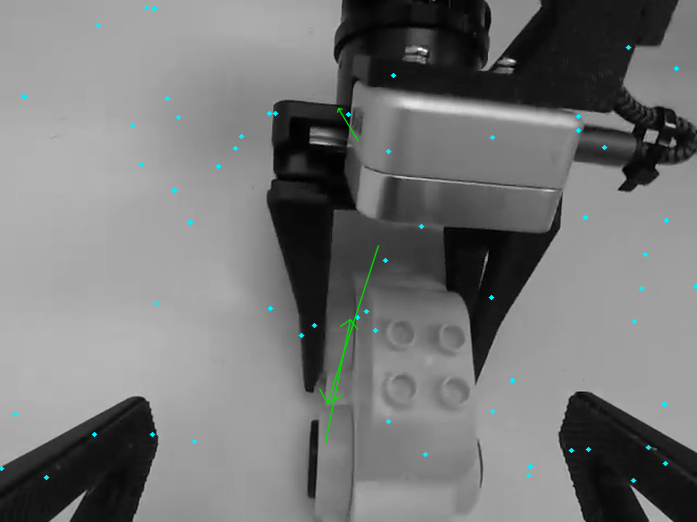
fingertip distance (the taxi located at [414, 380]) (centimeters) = 3.7
